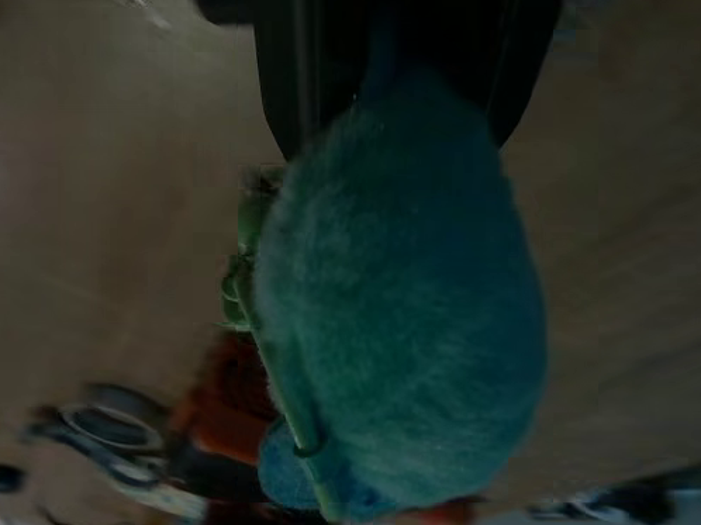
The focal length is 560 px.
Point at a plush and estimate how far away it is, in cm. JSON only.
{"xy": [399, 299], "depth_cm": 6.3}
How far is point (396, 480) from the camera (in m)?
0.077
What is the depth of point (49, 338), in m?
0.407
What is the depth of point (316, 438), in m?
0.076
